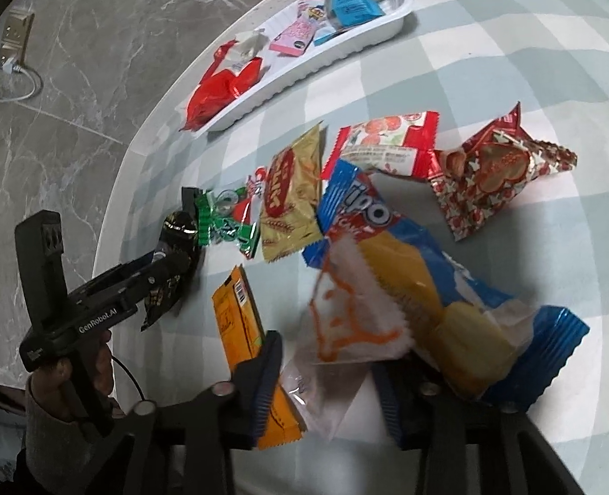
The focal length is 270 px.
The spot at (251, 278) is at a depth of 0.18 m.
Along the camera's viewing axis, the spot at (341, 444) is 0.11 m out.
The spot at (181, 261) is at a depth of 0.22 m.
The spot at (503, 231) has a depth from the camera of 0.09 m.
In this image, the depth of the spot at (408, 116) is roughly 0.12 m.
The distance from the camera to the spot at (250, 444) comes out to 0.06 m.
